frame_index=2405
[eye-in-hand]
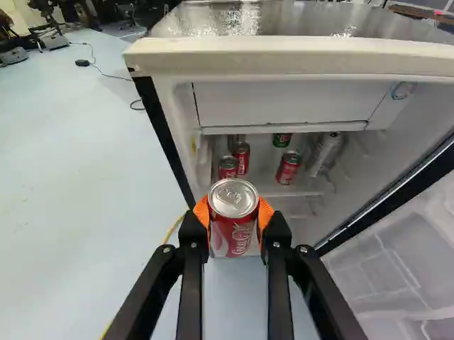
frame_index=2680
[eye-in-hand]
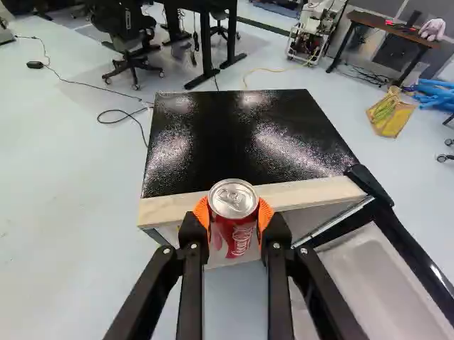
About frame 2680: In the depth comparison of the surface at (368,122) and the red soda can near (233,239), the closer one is the red soda can near (233,239).
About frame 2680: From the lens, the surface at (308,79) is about 2297 millimetres away.
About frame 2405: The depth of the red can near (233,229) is 176 millimetres.
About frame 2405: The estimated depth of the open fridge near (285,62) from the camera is 170 millimetres.
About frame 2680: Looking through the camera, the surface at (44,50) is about 2410 millimetres away.
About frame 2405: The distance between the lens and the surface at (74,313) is 643 millimetres.
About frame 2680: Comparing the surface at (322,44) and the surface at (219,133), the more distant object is the surface at (322,44).
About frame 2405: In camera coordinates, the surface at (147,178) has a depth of 1076 millimetres.
